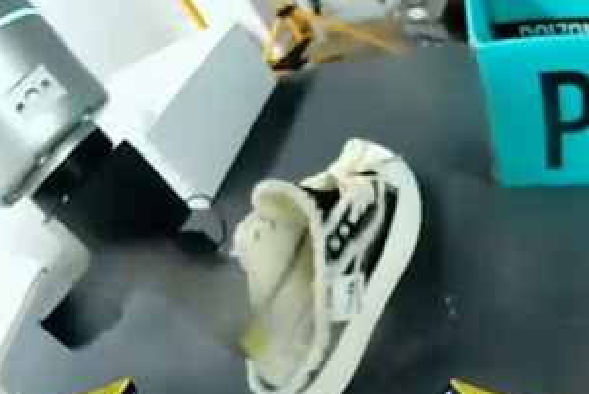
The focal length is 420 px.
Wider than 200 mm? I mean the shoe at [323, 246]. -> Nope.
What is the depth value of the shoe at [323, 246]? Reply in plain English. -> The camera sees the shoe at [323, 246] at a depth of 291 mm.
How far is the shoe at [323, 246] from the teal shoebox at [558, 26]? Reply in plain English. -> Measured point to point, the shoe at [323, 246] and the teal shoebox at [558, 26] are 453 mm apart.
How much distance separates the camera from the teal shoebox? Reply in plain English. -> Relative to the camera, the teal shoebox sits at a depth of 409 mm.
